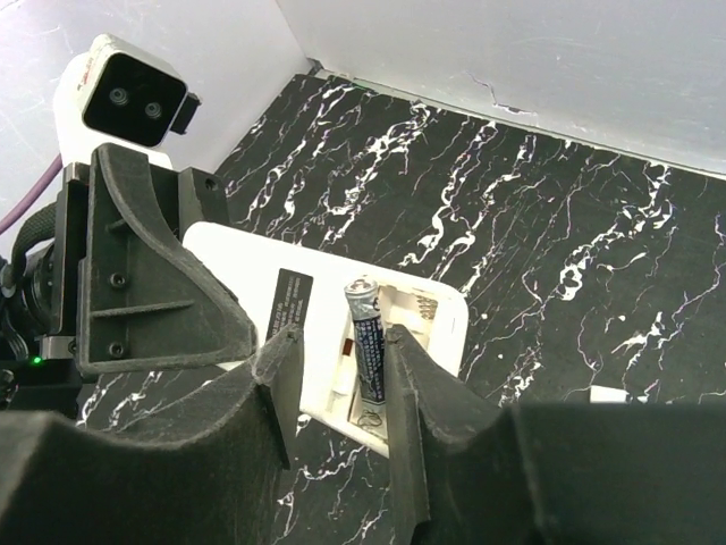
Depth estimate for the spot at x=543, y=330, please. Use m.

Approximately 0.508 metres

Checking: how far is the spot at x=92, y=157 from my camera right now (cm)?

Approximately 21.4 centimetres

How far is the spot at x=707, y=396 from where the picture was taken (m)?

Approximately 0.432 metres

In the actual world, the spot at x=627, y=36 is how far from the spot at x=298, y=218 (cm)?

Approximately 43.9 centimetres

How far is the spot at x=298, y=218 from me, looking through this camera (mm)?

Approximately 691 millimetres

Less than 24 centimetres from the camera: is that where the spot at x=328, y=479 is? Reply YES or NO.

NO

